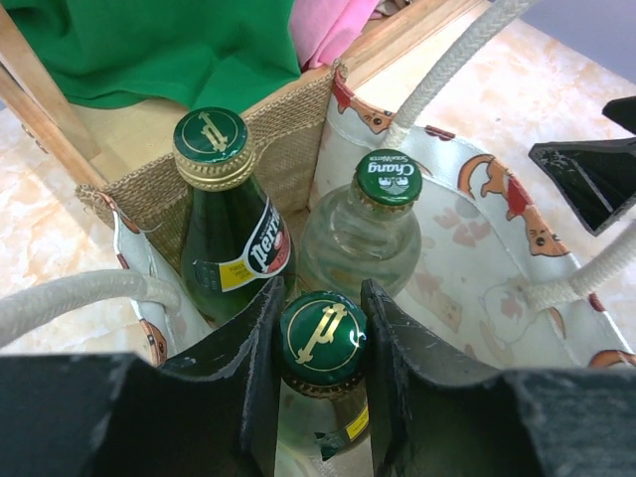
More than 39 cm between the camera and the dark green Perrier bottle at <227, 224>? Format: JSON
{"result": false}

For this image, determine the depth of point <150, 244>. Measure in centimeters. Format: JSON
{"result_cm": 18.1}

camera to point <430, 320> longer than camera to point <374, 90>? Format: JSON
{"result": false}

